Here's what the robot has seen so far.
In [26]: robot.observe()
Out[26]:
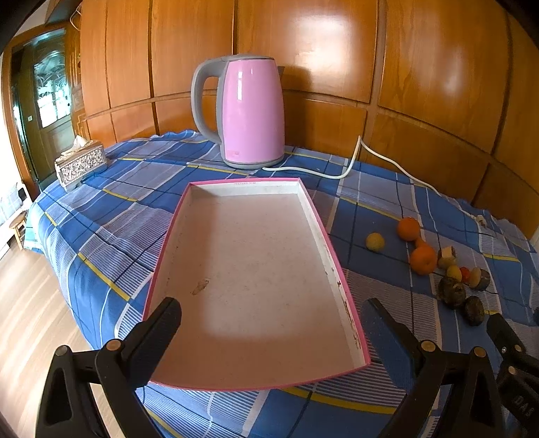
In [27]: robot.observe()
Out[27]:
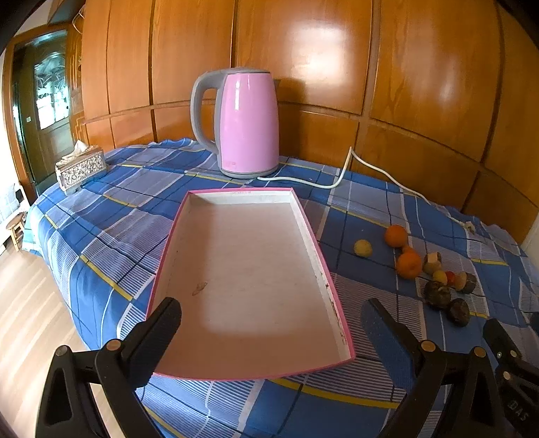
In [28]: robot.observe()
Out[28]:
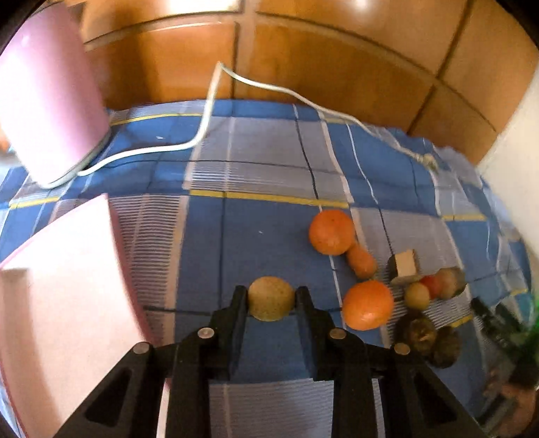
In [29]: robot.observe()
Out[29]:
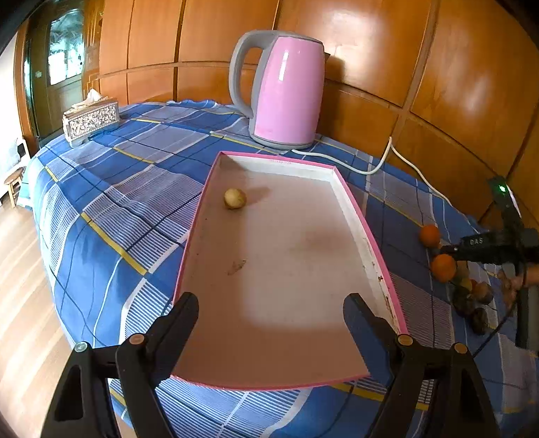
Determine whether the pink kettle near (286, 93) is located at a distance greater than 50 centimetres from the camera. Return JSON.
{"answer": false}
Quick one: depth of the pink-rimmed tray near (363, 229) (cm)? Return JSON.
{"answer_cm": 22.9}
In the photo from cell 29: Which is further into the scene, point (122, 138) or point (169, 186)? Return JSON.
{"answer": "point (122, 138)"}
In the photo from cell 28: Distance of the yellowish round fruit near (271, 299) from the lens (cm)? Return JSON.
{"answer_cm": 10.3}
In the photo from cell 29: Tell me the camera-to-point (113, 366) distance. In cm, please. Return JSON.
{"answer_cm": 4.8}
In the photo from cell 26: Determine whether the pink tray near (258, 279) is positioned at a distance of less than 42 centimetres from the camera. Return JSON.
{"answer": true}
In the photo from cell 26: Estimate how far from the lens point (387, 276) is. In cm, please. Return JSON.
{"answer_cm": 23.3}
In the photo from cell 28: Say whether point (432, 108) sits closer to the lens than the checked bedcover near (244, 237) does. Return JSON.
{"answer": false}
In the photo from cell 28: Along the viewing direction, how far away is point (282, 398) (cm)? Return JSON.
{"answer_cm": 10.6}
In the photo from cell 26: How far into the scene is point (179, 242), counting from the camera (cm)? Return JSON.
{"answer_cm": 26.0}
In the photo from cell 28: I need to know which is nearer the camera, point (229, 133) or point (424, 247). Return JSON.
{"answer": "point (424, 247)"}
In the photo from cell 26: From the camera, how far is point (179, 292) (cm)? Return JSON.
{"answer_cm": 20.2}
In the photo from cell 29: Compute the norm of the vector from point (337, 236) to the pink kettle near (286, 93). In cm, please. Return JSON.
{"answer_cm": 27.1}
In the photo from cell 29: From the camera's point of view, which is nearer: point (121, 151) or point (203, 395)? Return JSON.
{"answer": "point (203, 395)"}
